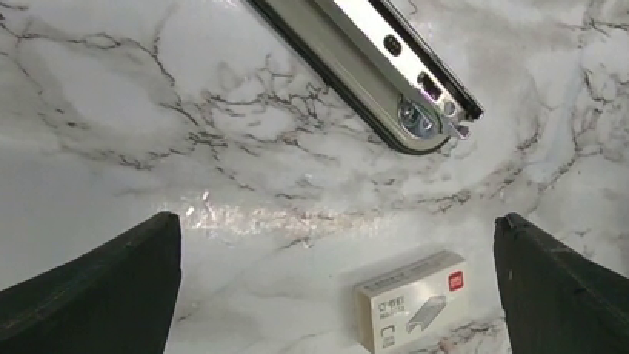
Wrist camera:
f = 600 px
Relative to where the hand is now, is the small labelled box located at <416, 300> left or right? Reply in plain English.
Measured against the claw, the small labelled box located at <416, 300> lies right.
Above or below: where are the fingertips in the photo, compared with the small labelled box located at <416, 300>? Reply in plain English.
The fingertips appear above the small labelled box located at <416, 300> in the photo.
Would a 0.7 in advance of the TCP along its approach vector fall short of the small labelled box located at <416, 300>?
Yes.
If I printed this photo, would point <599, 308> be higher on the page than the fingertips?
No.
